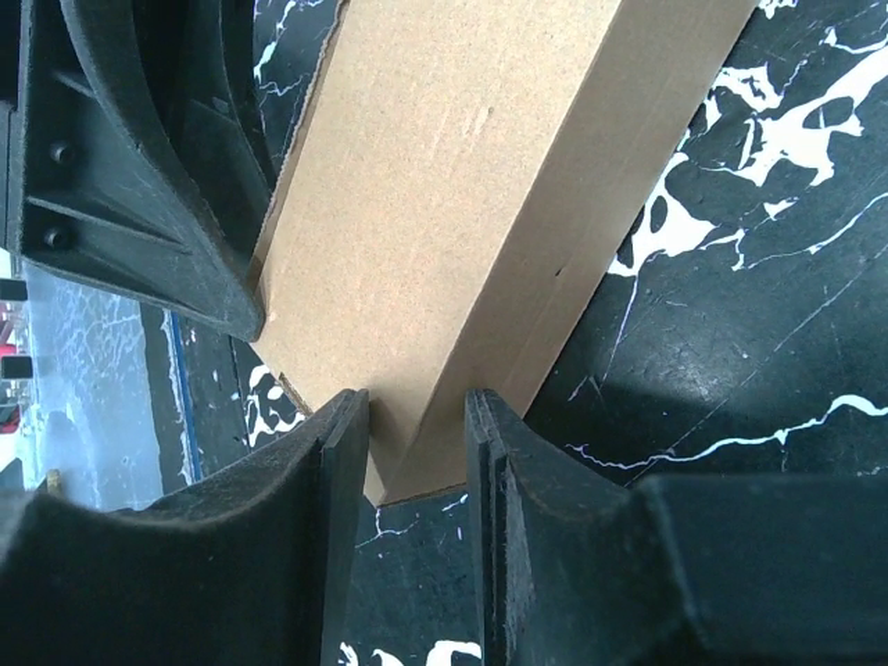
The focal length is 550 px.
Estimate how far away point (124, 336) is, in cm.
44.0
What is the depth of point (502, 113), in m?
0.126
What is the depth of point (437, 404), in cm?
14.1
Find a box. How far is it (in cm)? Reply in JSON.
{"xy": [482, 149], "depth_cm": 13.0}
